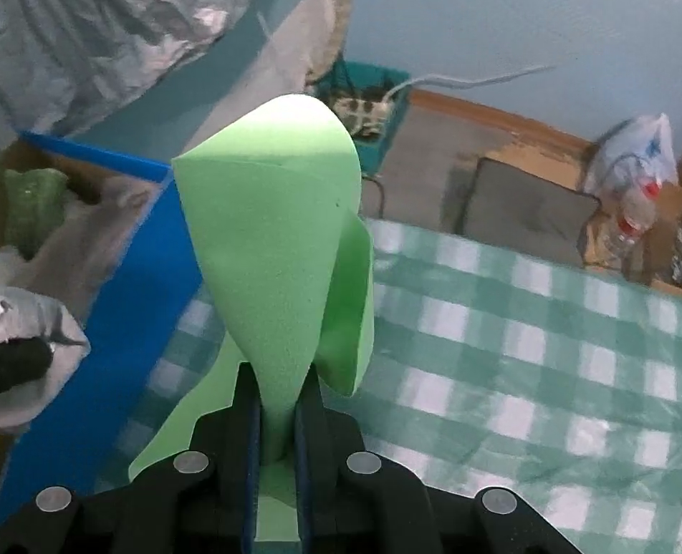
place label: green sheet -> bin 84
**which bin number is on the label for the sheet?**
The label says bin 84.

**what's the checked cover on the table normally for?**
It protects the table from spills and scratches and makes it look nicer.

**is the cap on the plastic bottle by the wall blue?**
No, it's red.

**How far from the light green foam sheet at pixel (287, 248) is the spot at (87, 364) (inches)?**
9.0 in

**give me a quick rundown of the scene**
A black two-finger gripper is holding a folded light green sheet above a table with a green and white checked cover. A blue-edged box with assorted items is on the left. Behind the table there's a teal crate, a dark grey square item, a plastic bottle and a plastic bag near a light blue wall.

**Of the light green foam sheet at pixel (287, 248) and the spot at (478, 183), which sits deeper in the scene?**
the spot at (478, 183)

